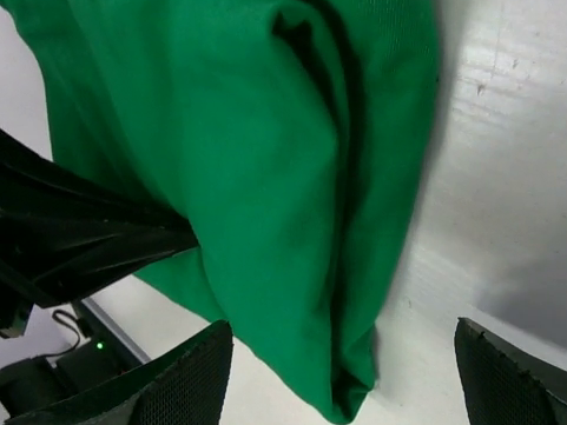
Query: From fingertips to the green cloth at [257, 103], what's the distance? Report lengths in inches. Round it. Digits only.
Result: 3
